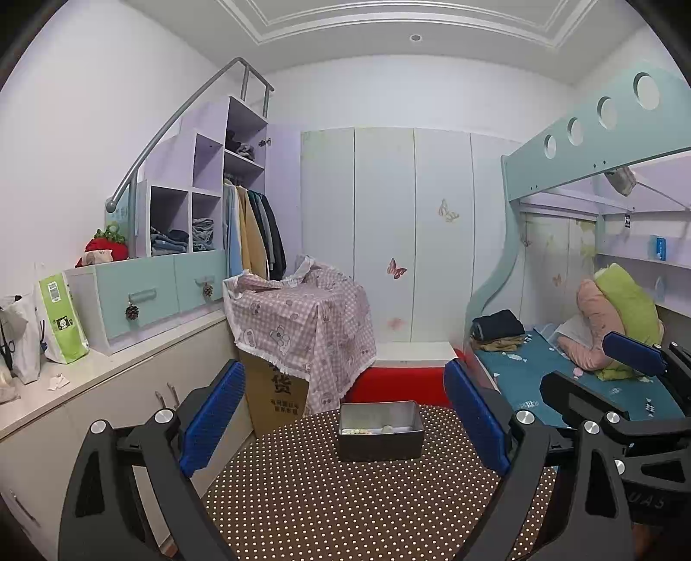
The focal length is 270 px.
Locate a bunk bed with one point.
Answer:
(583, 380)

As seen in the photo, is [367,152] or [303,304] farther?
[367,152]

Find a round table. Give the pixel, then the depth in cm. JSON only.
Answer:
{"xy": [346, 509], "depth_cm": 28.8}

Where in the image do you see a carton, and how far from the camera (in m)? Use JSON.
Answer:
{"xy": [277, 389], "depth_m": 1.187}

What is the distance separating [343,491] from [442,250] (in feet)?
5.169

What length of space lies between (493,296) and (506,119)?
1.319 metres

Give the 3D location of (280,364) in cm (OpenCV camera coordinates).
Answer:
(-27.4, 31.4, 105.5)

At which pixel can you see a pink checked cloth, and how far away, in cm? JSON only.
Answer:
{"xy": [302, 315], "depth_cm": 105.4}

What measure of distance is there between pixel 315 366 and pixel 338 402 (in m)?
0.215

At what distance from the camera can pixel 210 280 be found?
3.760 feet

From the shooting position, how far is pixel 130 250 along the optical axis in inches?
28.68

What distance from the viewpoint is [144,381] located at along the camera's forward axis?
2.092 ft

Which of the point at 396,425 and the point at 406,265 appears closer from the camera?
the point at 396,425

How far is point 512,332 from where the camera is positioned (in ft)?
4.537

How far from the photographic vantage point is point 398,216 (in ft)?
5.469

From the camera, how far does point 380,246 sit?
1719 mm

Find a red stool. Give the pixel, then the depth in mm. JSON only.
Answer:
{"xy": [402, 384], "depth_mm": 1475}

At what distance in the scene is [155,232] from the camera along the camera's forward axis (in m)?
0.820

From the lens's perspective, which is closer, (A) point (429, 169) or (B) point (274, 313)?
(B) point (274, 313)

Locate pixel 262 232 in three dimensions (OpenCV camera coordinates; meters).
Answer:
(-0.495, -0.335, 1.494)

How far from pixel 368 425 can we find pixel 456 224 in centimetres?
148.6

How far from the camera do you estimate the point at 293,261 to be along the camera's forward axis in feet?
5.750
